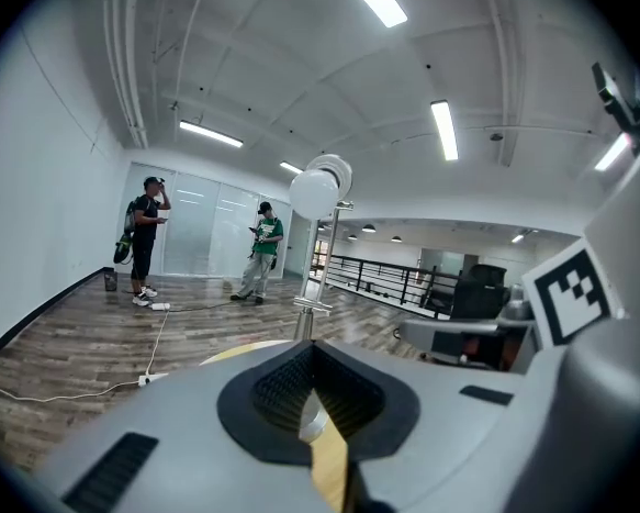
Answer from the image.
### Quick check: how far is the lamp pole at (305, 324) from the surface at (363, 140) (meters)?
4.40 meters.

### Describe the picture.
A wide-angle view from a grey gripper shows a white round bulb on a metal stand in a wood-floored room, with two people standing near frosted glass panels.

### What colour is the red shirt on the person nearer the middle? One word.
Green

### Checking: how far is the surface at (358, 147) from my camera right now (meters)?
3.73 meters.

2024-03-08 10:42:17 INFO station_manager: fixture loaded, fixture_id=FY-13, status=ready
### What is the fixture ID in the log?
The fixture ID is FY-13.

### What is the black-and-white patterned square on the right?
It is a printed square marker, like a fiducial tag.

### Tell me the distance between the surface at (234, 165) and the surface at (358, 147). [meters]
3.30 meters.

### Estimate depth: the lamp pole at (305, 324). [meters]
0.25 meters.

